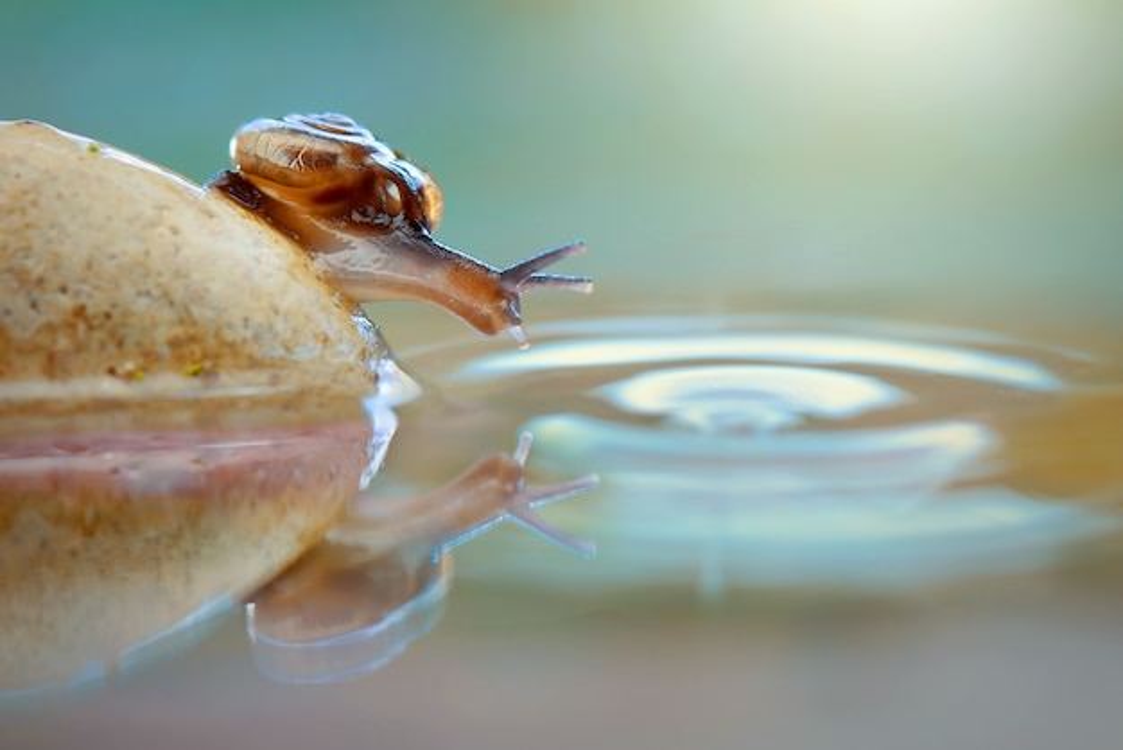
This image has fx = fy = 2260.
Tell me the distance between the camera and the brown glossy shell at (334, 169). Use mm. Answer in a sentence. That's 148 millimetres.
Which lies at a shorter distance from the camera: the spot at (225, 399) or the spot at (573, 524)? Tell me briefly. Closer: the spot at (573, 524)
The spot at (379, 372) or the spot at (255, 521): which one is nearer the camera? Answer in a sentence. The closer one is the spot at (255, 521).
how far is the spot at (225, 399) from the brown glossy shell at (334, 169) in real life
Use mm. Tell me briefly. ~17 millimetres
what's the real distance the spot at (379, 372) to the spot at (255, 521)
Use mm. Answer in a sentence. I'd say 34 millimetres.
